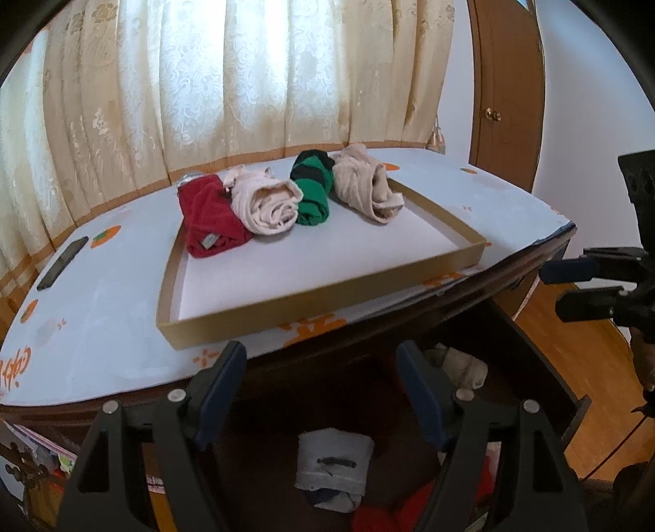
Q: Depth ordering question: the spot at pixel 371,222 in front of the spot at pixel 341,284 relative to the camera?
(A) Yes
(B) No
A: (B) No
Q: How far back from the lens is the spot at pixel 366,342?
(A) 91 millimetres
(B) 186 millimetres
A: (B) 186 millimetres
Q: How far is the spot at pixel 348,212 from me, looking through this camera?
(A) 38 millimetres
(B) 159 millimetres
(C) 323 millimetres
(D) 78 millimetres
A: (C) 323 millimetres
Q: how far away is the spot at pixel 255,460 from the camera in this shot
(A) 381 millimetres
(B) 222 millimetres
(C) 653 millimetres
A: (B) 222 millimetres
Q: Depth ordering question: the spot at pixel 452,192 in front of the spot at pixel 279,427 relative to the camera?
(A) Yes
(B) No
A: (B) No
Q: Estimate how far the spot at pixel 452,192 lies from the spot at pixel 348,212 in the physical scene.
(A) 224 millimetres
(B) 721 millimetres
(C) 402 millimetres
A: (A) 224 millimetres
